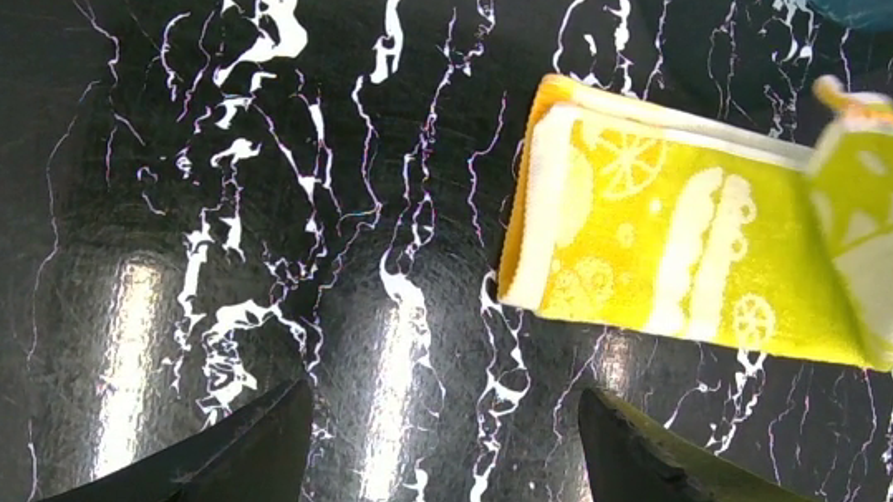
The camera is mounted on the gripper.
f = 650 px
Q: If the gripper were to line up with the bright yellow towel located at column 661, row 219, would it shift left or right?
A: The bright yellow towel located at column 661, row 219? right.
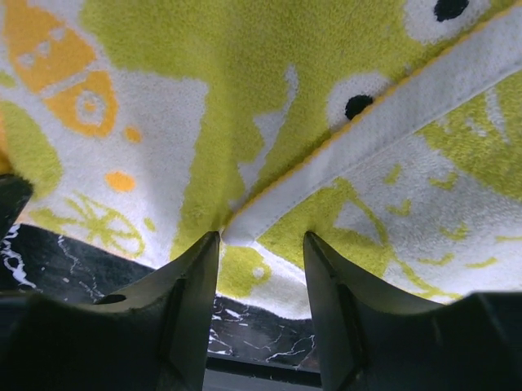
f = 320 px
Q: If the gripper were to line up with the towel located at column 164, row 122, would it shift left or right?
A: The towel located at column 164, row 122? left.
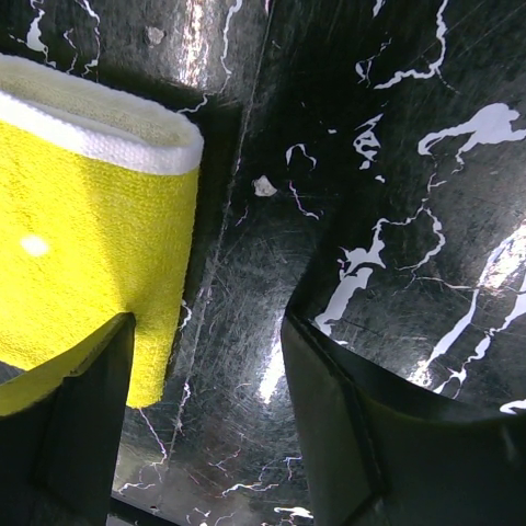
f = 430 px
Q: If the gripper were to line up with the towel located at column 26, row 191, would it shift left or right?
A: The towel located at column 26, row 191? left.
